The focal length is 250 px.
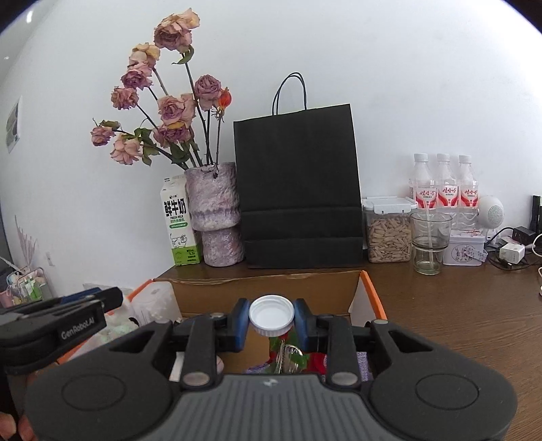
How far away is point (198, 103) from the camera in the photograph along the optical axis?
0.432 metres

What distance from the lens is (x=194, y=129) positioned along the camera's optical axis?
519 millimetres

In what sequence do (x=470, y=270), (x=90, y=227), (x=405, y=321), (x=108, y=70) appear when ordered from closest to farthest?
(x=405, y=321) → (x=470, y=270) → (x=108, y=70) → (x=90, y=227)

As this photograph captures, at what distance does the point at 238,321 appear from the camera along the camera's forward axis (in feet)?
0.330

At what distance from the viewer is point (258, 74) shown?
1.748ft

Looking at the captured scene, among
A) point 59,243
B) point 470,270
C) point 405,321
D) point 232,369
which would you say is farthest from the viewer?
point 59,243

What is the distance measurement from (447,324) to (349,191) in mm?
301

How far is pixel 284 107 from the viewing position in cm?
53.5

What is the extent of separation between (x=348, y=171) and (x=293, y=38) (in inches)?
15.45

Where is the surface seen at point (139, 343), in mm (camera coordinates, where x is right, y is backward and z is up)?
(-47, -75, -35)

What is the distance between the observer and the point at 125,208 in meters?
0.781

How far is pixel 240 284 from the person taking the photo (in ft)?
1.166

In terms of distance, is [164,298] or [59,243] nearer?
[164,298]

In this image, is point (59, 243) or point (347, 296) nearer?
point (347, 296)

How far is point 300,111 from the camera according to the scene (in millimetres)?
458

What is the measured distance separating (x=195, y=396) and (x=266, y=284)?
30.2cm

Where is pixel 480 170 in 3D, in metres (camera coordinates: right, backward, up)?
(0.530, -0.455, 0.190)

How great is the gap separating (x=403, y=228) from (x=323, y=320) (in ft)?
1.473

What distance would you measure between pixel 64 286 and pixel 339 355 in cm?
165.0

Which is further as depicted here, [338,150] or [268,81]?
[268,81]

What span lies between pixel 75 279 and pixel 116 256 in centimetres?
48.9

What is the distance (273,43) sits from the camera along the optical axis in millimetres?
493

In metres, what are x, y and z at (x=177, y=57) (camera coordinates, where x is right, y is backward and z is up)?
(-0.281, -0.559, 0.558)
